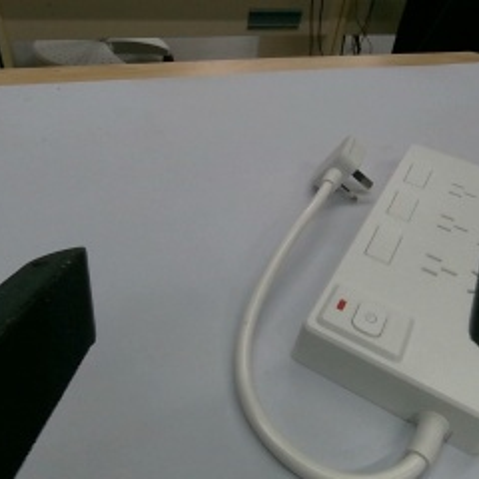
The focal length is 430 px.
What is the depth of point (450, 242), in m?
0.245
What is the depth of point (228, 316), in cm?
21.9
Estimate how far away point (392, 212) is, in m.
0.260
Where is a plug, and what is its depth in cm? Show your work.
Position in the image: (340, 172)
Opposite edges: (328, 156), (365, 192)
Apparent size = sqrt((365 - 328)^2 + (192 - 156)^2) = 52 px
Real size ≈ 3.7 cm
Distance from the camera = focal length * real size / apparent size = 430 * 3.7 / 52 = 30.6 cm
